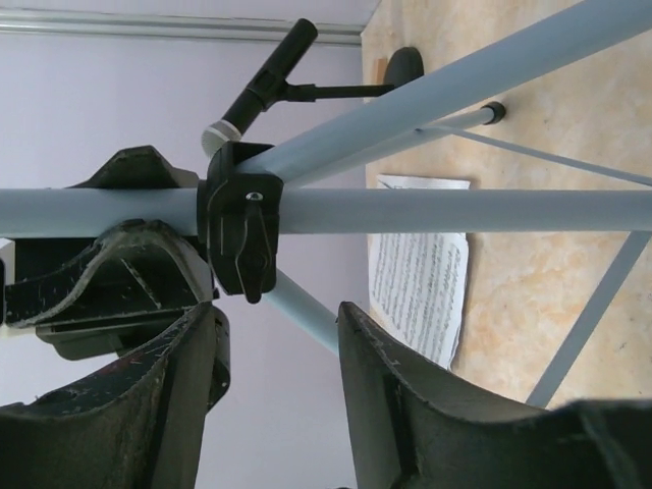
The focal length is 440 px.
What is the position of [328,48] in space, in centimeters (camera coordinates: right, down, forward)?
(0.4, -38.0, 85.7)

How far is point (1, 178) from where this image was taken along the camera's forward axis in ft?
2.344

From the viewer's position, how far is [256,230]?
0.160m

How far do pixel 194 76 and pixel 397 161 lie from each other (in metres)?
0.417

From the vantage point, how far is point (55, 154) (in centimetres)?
73.6

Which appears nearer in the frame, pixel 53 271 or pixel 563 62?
pixel 563 62

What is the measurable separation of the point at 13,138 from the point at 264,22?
0.493 m

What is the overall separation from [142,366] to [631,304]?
0.309 m

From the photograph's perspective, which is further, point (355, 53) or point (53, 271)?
point (355, 53)

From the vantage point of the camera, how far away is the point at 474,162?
0.465m

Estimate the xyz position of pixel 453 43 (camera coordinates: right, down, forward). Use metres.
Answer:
(0.141, -0.223, 0.501)

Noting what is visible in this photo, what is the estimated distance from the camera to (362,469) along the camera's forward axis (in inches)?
4.06

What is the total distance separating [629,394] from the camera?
0.295m

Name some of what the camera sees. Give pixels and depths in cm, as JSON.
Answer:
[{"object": "black clamp knob", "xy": [243, 234], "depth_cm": 16.3}]

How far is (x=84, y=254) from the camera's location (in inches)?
6.63

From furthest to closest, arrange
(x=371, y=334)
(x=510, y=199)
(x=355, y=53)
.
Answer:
(x=355, y=53) > (x=510, y=199) > (x=371, y=334)

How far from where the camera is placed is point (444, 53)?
521 mm

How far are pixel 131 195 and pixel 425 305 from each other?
0.469 meters
